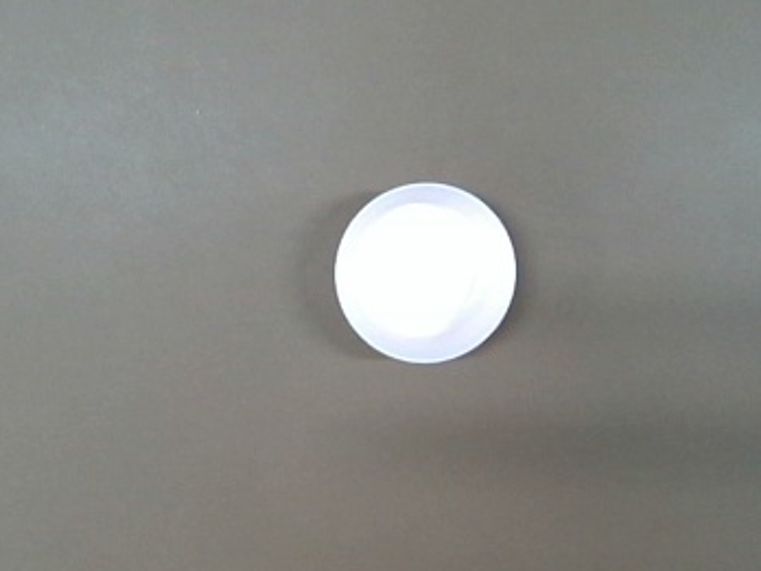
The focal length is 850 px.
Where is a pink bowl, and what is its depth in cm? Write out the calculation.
Position in the image: (425, 272)
Edge pixels: (335, 273), (517, 273)
Apparent size = 517 - 335 = 182 px
Physical size ≈ 12.5 cm
Distance from the camera = focal length * physical size / apparent size = 850 * 12.5 / 182 = 58.4 cm
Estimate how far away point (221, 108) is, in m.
0.586
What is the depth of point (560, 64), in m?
0.580
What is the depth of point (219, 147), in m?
0.590
